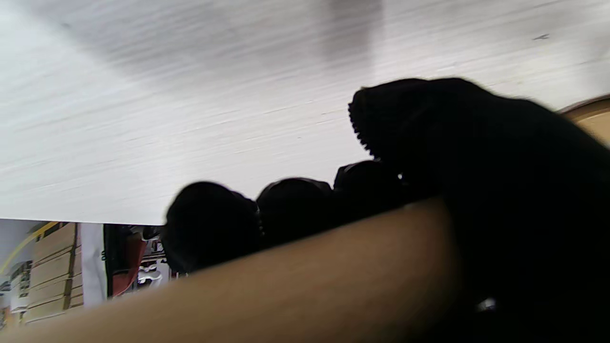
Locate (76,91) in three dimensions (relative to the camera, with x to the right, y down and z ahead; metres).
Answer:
(-0.116, -0.039, 0.127)

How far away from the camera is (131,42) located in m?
0.104

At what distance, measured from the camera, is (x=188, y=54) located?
0.114 m

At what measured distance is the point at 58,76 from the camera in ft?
0.379

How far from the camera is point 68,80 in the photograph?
11.9 centimetres

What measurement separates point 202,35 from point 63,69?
65 mm

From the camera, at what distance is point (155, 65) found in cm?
11.8

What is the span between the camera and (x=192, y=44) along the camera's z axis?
0.109 metres

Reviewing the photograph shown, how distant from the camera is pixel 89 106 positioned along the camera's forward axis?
0.140 metres

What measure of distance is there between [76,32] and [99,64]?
1.8 cm

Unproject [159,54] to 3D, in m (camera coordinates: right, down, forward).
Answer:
(-0.066, -0.050, 0.112)

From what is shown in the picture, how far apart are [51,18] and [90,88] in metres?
0.044

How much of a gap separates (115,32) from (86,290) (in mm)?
1074

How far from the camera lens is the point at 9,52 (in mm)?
99

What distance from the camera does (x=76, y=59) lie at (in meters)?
0.108

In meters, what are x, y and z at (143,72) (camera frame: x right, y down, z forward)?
(-0.079, -0.046, 0.121)
